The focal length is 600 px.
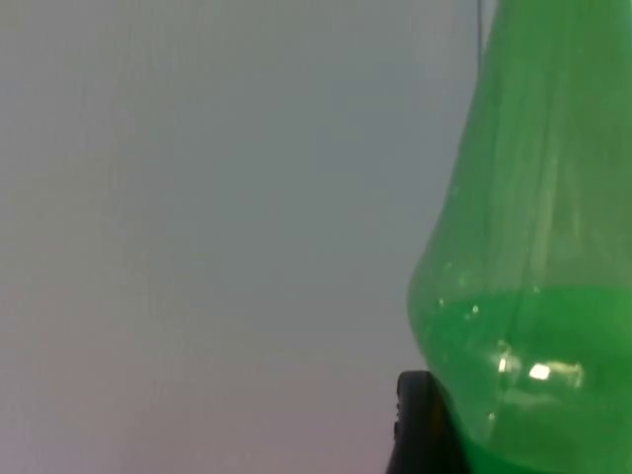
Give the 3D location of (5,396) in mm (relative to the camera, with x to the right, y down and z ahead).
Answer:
(-125, 59, 244)

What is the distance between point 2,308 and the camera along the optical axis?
0.765 feet

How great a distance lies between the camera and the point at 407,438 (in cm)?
8.9

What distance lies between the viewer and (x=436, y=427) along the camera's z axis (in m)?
0.093

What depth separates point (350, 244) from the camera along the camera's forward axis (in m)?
0.265

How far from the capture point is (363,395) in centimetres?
28.4

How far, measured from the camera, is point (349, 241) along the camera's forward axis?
0.265 metres

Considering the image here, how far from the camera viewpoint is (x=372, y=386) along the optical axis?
28.5 cm

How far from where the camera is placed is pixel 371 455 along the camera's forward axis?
11.54 inches

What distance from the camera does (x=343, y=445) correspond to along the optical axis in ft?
0.947
